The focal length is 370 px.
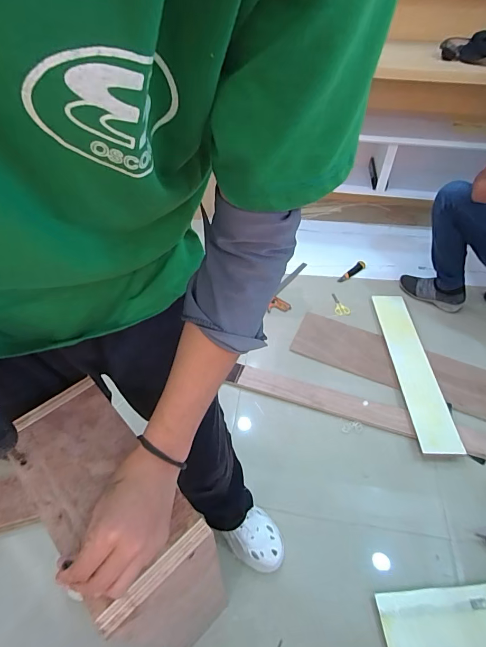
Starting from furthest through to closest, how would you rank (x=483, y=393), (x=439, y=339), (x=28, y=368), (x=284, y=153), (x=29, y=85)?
(x=439, y=339), (x=483, y=393), (x=28, y=368), (x=284, y=153), (x=29, y=85)

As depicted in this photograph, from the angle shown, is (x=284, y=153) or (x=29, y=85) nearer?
(x=29, y=85)

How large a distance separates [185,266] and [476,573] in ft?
3.290

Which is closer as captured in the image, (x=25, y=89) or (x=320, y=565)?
(x=25, y=89)

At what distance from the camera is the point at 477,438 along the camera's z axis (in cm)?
108.5

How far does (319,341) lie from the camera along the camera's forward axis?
4.570 ft

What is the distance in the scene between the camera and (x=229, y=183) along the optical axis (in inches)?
9.88

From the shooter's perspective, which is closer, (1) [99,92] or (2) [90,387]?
(1) [99,92]

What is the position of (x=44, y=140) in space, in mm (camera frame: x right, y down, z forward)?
(-103, -95, 192)

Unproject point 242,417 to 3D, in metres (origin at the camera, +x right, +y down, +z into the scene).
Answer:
(-0.001, 0.298, 1.176)

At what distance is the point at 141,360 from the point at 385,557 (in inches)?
32.78

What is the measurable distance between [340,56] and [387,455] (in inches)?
43.78

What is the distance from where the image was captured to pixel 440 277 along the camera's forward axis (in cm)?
145.0

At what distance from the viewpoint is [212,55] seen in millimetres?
177

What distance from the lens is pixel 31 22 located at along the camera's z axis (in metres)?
0.142

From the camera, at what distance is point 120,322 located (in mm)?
413

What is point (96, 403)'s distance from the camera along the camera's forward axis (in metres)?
0.463

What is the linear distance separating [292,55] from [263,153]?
0.051 meters

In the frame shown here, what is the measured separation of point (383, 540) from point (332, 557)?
5.44 inches

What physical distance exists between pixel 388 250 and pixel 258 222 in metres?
1.656

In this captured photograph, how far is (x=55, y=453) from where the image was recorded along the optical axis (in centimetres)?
42.4

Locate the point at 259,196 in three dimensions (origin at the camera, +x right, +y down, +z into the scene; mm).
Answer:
(11, -86, 249)

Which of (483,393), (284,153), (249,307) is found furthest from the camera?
(483,393)
